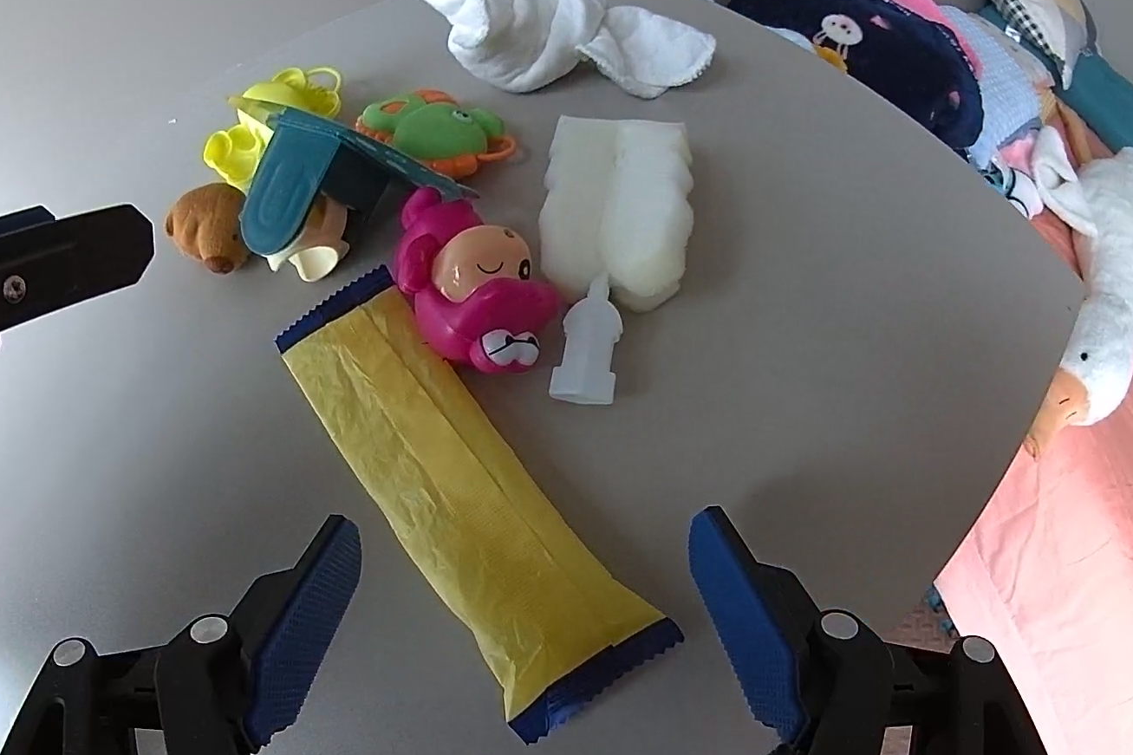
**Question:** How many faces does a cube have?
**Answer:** Six faces

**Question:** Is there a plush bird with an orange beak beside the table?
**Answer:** Yes, a white plush bird with an orange beak is lying next to the table.

**Question:** Can you estimate how wide the small white bottle at (589, 355) actually is? Tell me briefly.
**Answer:** Probably around 0.6 inches.

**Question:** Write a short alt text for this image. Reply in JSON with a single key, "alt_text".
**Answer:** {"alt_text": "Robot gripper above a grey table holding colourful toys, a yellow packet and a white cloth"}

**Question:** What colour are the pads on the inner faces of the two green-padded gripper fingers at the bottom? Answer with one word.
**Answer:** Blue

